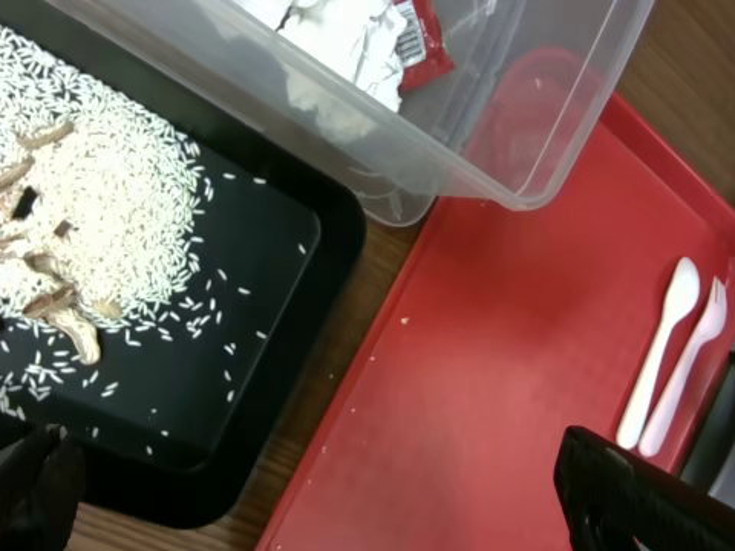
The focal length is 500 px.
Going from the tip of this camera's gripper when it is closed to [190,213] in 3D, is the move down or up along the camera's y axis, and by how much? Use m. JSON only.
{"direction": "up", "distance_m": 0.067}

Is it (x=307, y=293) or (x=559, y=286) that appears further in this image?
(x=559, y=286)

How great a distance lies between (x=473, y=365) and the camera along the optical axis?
342 mm

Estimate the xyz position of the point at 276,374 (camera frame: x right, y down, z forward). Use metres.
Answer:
(-0.050, 0.054, 0.268)

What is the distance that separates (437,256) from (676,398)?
0.254 meters

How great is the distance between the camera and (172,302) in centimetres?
25.5

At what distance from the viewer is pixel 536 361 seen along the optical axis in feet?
1.198

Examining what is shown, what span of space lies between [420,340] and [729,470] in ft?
0.938

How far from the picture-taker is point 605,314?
0.389 metres

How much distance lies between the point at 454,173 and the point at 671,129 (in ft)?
0.940

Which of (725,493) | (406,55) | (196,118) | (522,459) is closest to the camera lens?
(196,118)

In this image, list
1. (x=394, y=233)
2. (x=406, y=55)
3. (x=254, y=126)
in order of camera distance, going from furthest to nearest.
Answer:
(x=394, y=233), (x=406, y=55), (x=254, y=126)

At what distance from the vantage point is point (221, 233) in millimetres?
263

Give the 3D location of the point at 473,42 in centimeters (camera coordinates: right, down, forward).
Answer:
(6.5, -14.4, 31.3)

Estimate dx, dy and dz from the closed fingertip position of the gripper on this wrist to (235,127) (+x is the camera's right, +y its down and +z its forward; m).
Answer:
(-0.055, -0.107, 0.144)

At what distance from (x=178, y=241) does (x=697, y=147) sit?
40.7 centimetres

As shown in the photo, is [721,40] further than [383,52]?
Yes

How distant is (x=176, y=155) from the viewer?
0.249m

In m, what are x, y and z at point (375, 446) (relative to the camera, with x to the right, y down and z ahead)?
(0.005, 0.108, 0.316)

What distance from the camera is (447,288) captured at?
12.91 inches

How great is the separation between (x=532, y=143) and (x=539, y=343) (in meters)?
0.168

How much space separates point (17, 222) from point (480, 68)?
272 millimetres

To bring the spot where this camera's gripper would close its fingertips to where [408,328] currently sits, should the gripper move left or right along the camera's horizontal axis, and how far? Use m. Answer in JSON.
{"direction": "right", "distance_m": 0.035}

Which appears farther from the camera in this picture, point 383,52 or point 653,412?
point 653,412

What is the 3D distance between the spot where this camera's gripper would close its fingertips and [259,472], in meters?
0.215

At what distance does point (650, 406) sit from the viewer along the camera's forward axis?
41.8 centimetres

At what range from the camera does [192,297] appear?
25.9 cm
